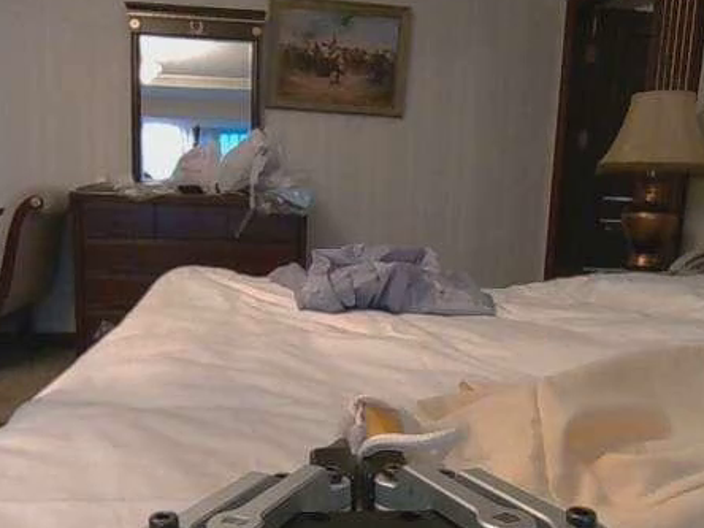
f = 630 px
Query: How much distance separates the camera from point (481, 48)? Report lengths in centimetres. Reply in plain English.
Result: Point (481, 48) appears at a camera distance of 365.9 centimetres.
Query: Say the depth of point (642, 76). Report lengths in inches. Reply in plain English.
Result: Point (642, 76) sits 137.7 inches from the camera.
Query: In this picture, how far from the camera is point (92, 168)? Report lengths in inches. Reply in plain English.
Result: Point (92, 168) lies at roughly 130.1 inches from the camera.
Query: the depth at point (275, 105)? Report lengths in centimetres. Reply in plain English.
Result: From where the picture was taken, point (275, 105) is about 346.1 centimetres away.
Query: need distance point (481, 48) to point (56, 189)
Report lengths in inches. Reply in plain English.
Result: Point (481, 48) and point (56, 189) are 94.6 inches apart.
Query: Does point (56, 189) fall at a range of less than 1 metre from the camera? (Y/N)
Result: N
